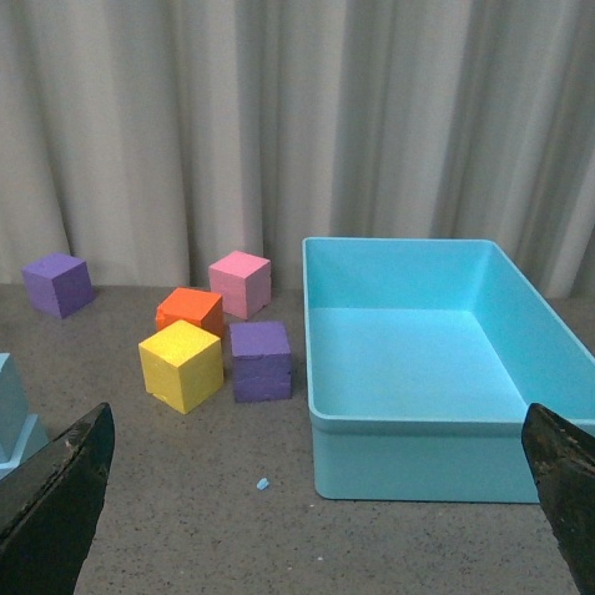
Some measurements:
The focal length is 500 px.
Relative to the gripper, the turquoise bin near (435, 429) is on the right.
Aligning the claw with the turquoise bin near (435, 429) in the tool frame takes 110 millimeters to the right and 182 millimeters down.
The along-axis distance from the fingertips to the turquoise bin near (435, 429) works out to 184 millimeters.
